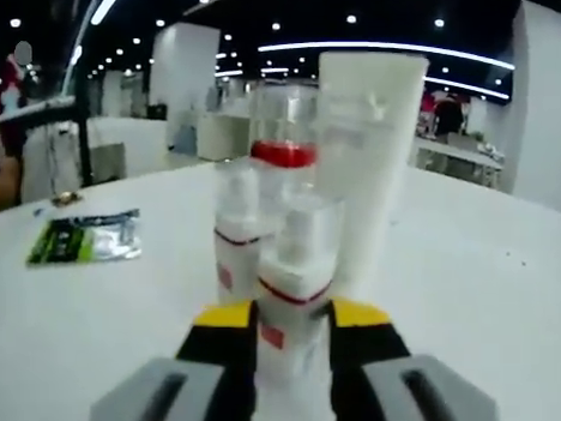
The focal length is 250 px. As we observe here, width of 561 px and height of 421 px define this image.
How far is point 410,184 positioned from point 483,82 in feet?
18.12

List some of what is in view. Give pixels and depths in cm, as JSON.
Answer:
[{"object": "small bottle", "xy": [291, 289], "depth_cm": 9.0}]

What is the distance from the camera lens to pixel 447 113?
304.8 centimetres

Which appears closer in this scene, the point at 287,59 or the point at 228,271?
the point at 228,271

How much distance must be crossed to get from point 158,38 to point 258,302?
496.1 centimetres

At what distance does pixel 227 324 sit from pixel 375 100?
0.12 m

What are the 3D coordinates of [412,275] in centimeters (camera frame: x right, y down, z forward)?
(14.1, 7.3, 23.8)

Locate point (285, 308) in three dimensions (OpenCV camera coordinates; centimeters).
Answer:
(0.2, 3.9, 9.4)

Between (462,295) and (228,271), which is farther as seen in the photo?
(462,295)

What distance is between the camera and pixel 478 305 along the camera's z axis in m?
0.18

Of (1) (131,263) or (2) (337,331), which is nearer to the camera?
(2) (337,331)

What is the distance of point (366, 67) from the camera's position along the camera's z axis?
10.1 centimetres

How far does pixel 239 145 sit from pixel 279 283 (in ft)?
12.51

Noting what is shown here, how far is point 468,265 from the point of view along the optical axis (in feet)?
0.81

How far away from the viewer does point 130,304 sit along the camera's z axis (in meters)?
0.17

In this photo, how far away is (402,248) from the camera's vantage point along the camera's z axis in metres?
0.29

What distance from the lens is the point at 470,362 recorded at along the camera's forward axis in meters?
0.12

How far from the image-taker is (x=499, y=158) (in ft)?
10.04
